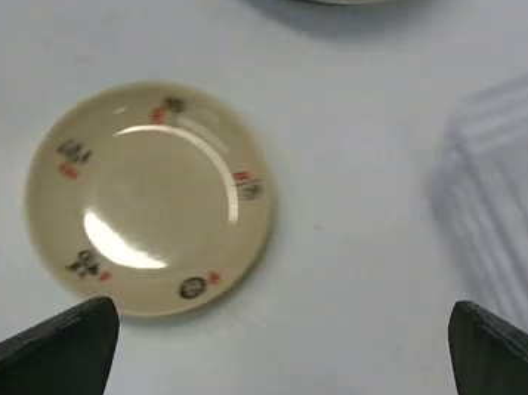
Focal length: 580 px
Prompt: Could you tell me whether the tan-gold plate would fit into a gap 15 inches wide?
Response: yes

